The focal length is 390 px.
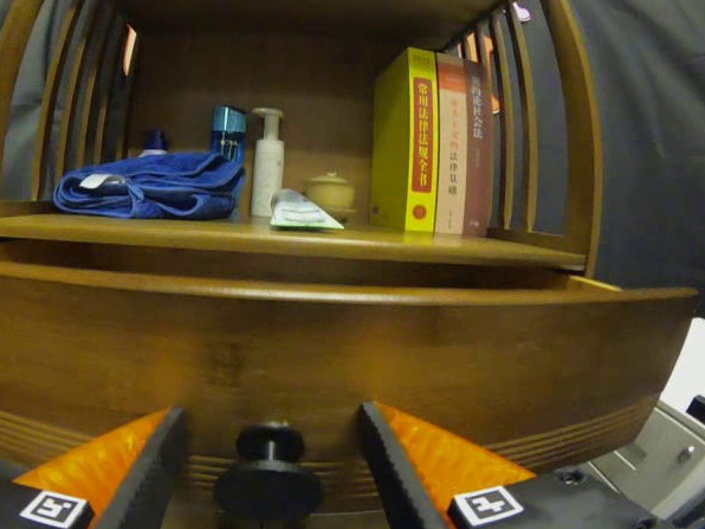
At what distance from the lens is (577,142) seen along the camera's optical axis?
308mm

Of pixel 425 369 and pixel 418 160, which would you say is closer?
pixel 425 369

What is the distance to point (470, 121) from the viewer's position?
46.9cm

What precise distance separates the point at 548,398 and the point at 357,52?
662 millimetres

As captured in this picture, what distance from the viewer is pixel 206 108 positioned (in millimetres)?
560

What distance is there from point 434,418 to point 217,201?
302 mm

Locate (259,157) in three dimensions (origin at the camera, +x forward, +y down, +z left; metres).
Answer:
(0.557, -0.187, 0.137)

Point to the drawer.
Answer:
[269, 355]

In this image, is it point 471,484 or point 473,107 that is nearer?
point 471,484

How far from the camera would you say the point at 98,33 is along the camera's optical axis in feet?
1.180

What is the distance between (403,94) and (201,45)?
0.369m

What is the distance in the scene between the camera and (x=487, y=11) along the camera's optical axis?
1.396 ft

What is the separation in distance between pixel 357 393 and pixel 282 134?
55.4cm

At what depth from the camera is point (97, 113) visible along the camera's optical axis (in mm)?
425

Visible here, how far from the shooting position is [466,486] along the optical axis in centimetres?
8.9

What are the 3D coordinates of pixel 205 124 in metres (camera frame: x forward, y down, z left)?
(0.566, -0.266, 0.234)

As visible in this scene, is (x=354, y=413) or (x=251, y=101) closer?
(x=354, y=413)

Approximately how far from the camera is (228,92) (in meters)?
0.563

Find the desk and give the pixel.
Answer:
(280, 240)
